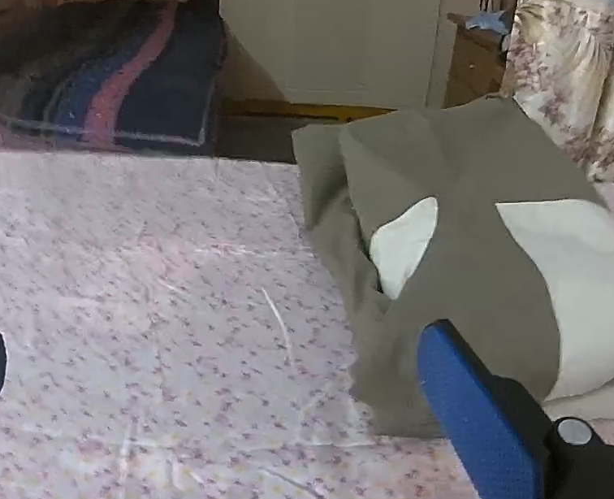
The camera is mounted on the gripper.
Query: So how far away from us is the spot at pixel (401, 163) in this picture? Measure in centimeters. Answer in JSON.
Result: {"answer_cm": 39.9}
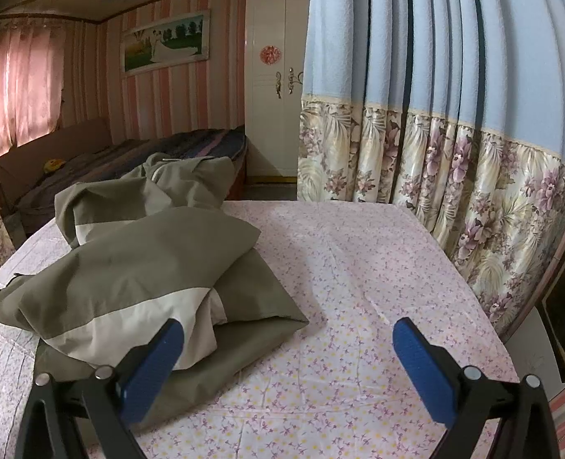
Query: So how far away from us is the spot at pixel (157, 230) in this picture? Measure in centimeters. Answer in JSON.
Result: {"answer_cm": 23.9}
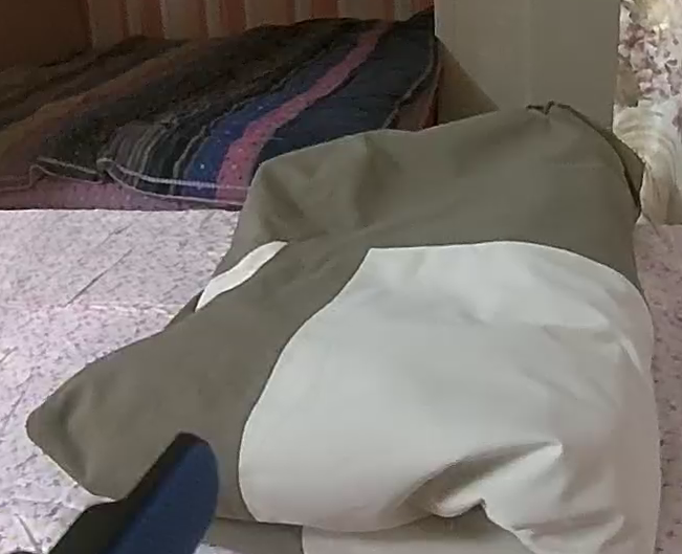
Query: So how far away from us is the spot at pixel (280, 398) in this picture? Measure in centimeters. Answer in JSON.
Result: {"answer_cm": 24.5}
